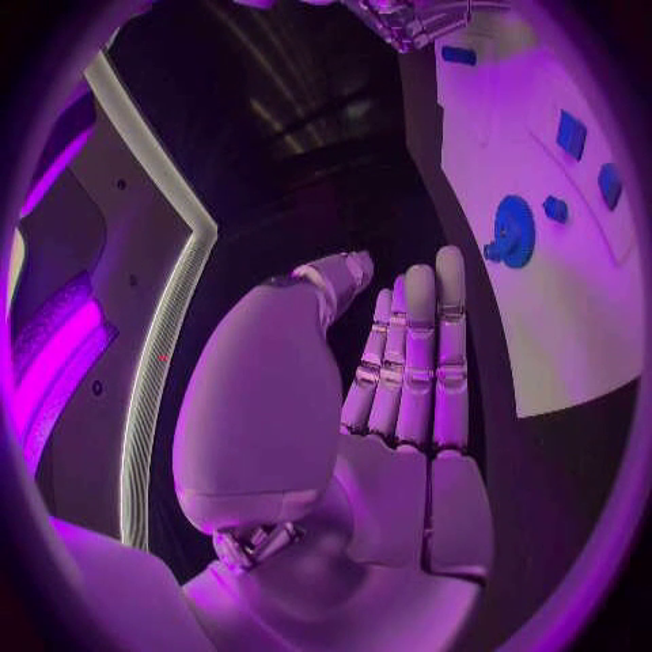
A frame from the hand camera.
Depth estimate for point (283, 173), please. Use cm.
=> ~119.0cm
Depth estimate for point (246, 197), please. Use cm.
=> ~136.1cm
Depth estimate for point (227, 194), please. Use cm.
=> ~134.3cm
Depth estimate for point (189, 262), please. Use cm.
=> ~134.5cm
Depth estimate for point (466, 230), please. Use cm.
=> ~24.7cm
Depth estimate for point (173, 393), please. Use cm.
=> ~112.1cm
